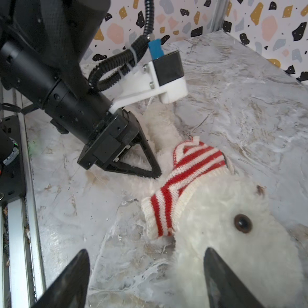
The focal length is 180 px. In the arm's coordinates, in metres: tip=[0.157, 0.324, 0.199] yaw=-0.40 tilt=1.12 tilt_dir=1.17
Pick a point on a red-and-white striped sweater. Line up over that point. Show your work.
Red-and-white striped sweater: pixel (188, 169)
Spot straight below the gripper: (145, 284)
Offset right in the image: about 0.053 m
Offset up in the image: about 0.104 m
Image right, in the arm's axes = (cos(yaw), sin(yaw)) = (cos(-0.40), sin(-0.40)) = (0.921, -0.389)
Image up, in the arm's axes = (-sin(yaw), cos(yaw)) = (0.389, 0.921)
Move = offset right * image right + offset up * image up = 0.053 * (0.921, -0.389) + 0.104 * (0.389, 0.921) = (0.089, 0.075) m
New position = tip + move = (0.157, 0.324) + (0.089, 0.075) = (0.246, 0.399) m
Length of the move = sqrt(0.089^2 + 0.075^2) = 0.116 m
Lined up before moving (within 0.02 m)? 0.116 >= 0.02, so no
